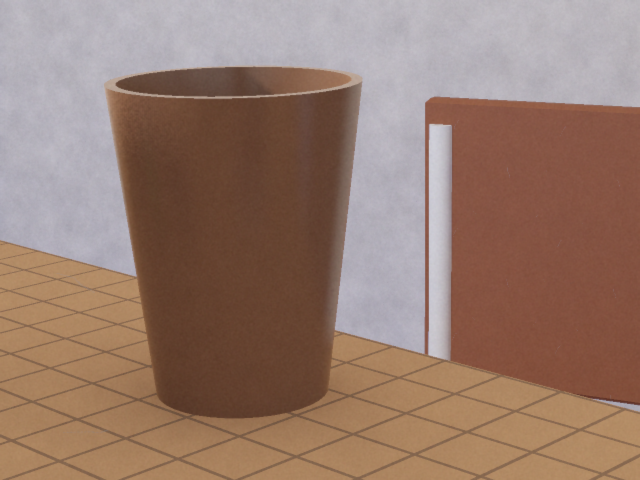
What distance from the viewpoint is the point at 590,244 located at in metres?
1.64

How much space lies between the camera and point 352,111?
37.8 centimetres

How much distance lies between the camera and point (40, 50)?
110.26 inches

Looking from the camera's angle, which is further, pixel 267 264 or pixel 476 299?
pixel 476 299

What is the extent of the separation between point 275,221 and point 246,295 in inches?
0.83

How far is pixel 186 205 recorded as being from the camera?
0.37 meters

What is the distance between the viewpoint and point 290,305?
0.38 meters

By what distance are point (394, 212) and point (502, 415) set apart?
7.050 ft

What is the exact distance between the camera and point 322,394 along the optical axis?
39.9 cm

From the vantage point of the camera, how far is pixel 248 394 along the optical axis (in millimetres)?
383

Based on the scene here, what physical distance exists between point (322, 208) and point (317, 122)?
2.4 cm

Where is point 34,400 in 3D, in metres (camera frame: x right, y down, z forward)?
(-0.079, 0.044, 0.401)

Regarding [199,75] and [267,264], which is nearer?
[267,264]

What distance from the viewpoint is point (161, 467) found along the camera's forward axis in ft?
1.16

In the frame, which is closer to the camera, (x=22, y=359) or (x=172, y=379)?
(x=172, y=379)

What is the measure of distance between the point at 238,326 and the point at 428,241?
1359 millimetres

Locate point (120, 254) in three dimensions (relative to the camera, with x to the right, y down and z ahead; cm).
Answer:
(-38.8, 2.8, 281.9)
